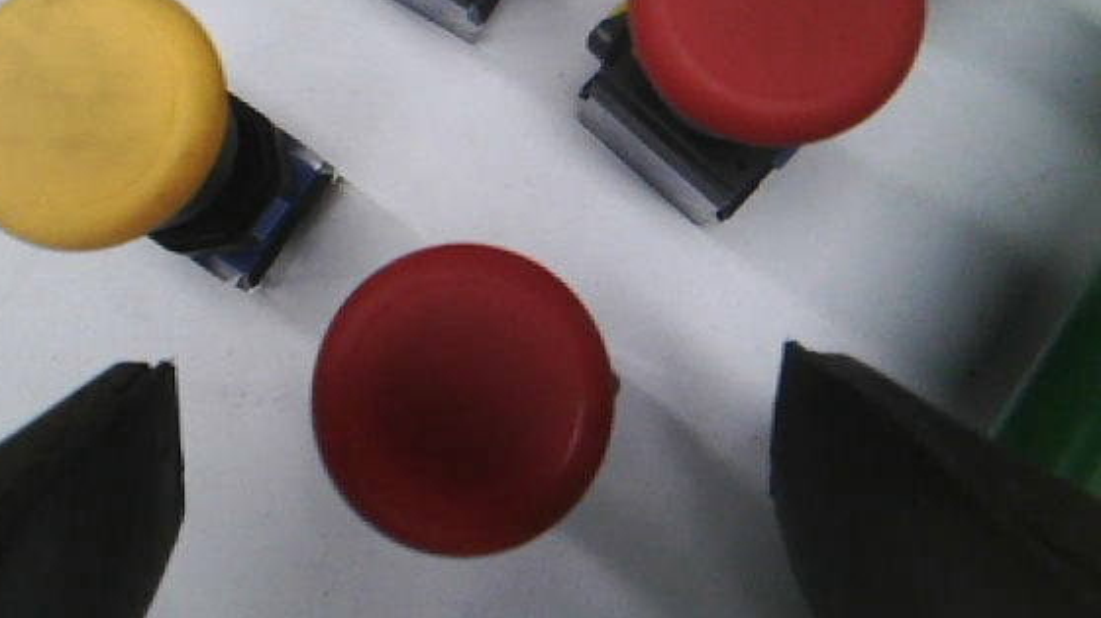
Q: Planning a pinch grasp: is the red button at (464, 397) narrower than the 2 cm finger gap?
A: No.
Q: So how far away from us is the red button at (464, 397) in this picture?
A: 11.9 cm.
